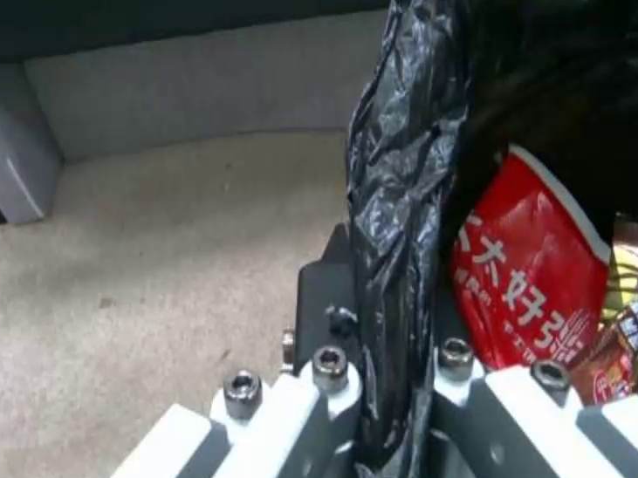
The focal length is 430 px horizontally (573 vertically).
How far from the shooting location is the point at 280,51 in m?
0.652

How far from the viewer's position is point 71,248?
1.883 feet

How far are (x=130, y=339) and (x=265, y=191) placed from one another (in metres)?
0.248

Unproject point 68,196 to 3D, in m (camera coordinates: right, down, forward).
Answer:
(-0.386, -0.049, 0.637)

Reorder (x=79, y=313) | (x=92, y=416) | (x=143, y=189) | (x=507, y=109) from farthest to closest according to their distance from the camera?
(x=143, y=189)
(x=79, y=313)
(x=92, y=416)
(x=507, y=109)

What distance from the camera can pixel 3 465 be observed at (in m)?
0.396

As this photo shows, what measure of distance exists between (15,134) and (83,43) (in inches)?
7.10

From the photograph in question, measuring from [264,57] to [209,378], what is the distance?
0.382 metres

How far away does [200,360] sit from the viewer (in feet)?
1.514

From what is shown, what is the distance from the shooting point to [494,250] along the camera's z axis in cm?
20.4

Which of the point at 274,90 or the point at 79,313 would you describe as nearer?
the point at 79,313

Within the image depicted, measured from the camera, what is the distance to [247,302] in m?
0.508

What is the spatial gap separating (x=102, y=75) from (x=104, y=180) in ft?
0.394

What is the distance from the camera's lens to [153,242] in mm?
575

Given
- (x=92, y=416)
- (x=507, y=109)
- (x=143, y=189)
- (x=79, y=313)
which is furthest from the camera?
(x=143, y=189)

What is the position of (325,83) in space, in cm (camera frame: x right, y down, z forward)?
(0.9, -18.5, 67.9)

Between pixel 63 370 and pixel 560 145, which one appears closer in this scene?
pixel 560 145

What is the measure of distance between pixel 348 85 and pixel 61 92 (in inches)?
17.40

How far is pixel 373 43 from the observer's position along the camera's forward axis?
0.641 metres

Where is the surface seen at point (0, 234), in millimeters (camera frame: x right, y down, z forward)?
(-463, -6, 594)

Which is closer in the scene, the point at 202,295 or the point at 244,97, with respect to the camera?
the point at 202,295

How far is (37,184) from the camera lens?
601 mm

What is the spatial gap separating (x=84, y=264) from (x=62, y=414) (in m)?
0.175
